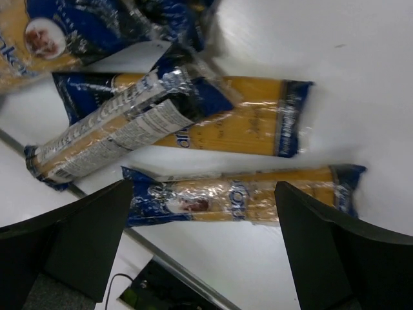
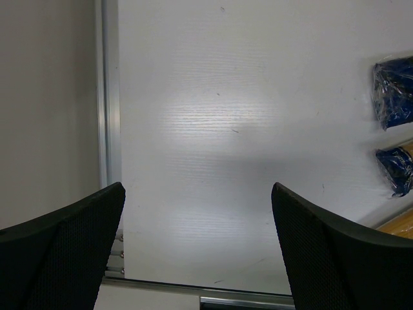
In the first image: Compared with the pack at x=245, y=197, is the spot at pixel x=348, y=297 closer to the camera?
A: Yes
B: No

A: Yes

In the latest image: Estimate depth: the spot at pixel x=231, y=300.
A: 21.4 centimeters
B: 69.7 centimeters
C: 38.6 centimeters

C: 38.6 centimeters

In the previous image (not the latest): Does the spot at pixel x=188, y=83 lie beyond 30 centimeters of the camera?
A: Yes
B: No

B: No

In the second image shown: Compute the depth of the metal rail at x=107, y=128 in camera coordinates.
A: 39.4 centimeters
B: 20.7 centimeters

A: 39.4 centimeters

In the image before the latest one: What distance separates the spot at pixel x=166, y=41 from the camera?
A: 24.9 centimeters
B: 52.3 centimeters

A: 24.9 centimeters

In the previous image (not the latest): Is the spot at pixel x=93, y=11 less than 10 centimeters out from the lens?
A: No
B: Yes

A: No

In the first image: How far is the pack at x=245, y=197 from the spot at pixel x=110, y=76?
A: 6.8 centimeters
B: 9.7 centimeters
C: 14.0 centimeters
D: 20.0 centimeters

D: 20.0 centimeters

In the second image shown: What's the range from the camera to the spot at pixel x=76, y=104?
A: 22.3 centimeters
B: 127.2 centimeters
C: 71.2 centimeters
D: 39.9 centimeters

D: 39.9 centimeters

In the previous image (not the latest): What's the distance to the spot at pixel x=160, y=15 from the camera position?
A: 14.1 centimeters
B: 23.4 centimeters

B: 23.4 centimeters

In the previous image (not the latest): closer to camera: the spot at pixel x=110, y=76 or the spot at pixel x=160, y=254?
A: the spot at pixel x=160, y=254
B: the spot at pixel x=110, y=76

B: the spot at pixel x=110, y=76

